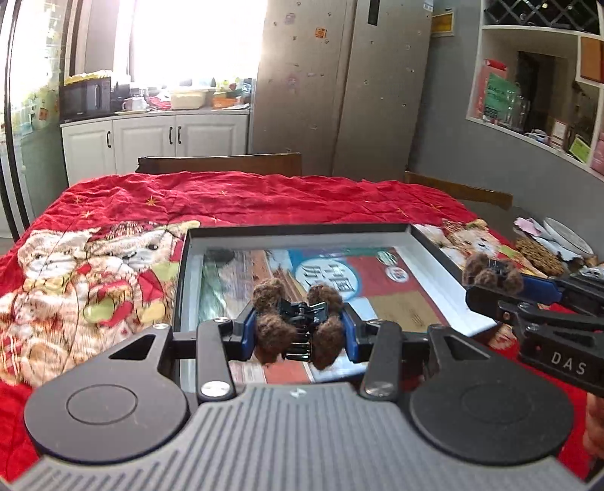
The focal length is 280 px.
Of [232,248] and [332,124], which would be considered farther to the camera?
[332,124]

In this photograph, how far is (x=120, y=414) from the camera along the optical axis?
0.04 meters

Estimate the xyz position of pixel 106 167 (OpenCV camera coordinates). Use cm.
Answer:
(-129.7, -49.0, 152.8)

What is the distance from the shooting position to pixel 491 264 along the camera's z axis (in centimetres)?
17.4

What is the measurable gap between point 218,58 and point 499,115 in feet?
6.15

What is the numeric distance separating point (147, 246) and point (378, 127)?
4.541 ft

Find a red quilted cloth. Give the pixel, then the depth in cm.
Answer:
(245, 196), 48.9 cm

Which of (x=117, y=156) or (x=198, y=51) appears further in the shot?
(x=198, y=51)

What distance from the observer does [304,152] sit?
55.42 inches

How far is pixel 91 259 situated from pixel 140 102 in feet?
5.54

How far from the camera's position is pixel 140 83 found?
62.86 inches

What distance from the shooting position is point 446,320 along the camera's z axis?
0.915ft

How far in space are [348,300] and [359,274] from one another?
0.05m

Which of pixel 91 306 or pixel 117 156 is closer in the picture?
pixel 91 306

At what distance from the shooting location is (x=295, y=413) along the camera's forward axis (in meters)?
0.05

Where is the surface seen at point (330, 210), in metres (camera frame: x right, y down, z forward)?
(0.055, -0.052, 0.494)

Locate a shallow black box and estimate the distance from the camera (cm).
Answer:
(302, 229), 36.2 cm

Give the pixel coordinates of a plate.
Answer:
(568,236)

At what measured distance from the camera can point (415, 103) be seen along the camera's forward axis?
4.464 feet

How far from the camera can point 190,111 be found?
4.943 feet
